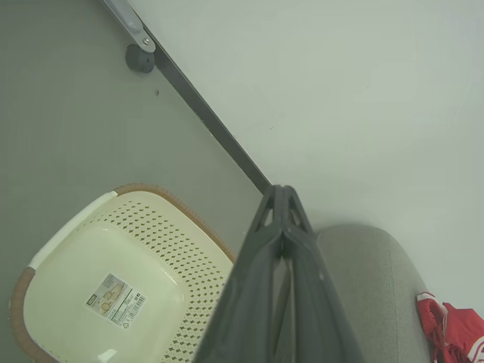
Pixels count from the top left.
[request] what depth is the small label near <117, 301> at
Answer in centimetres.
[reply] About 42.5cm from the camera.
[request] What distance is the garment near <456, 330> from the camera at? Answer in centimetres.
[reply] The depth is 53.0cm.
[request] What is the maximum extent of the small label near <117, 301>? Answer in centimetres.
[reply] Maybe 8.1cm.
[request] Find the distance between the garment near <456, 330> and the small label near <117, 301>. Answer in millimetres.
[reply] Roughly 673mm in a straight line.
